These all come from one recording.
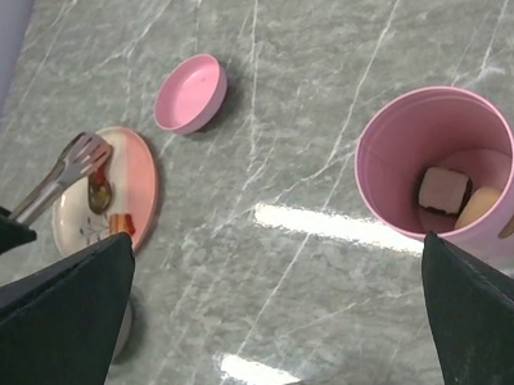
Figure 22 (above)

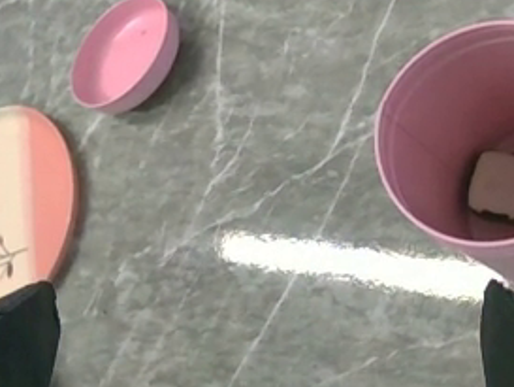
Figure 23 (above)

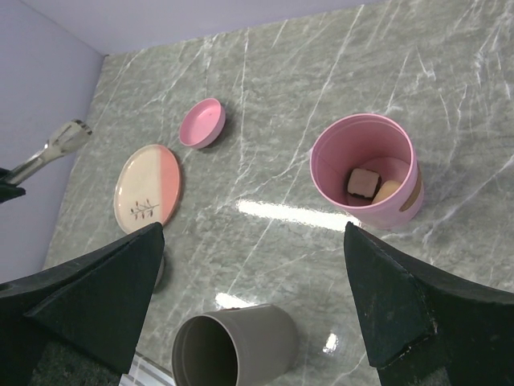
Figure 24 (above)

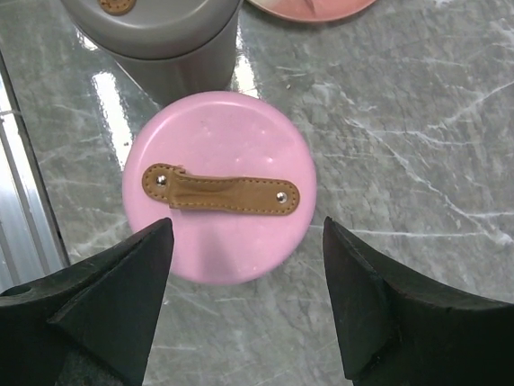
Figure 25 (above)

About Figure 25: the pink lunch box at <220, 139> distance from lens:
18.8 centimetres
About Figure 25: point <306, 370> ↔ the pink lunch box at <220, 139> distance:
28.2 centimetres
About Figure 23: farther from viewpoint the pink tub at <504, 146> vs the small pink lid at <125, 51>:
the small pink lid
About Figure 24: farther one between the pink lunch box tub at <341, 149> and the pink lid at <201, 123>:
the pink lid
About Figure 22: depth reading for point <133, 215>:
68.9 centimetres
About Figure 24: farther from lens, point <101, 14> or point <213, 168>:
point <101, 14>
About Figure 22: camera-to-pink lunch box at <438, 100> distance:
35.2 centimetres
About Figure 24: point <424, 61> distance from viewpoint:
46.8 centimetres
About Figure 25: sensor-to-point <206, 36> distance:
19.6 centimetres
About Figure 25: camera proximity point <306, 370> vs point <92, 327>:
point <92, 327>
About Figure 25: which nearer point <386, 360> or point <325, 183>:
point <386, 360>
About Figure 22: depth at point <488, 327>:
9.5 centimetres
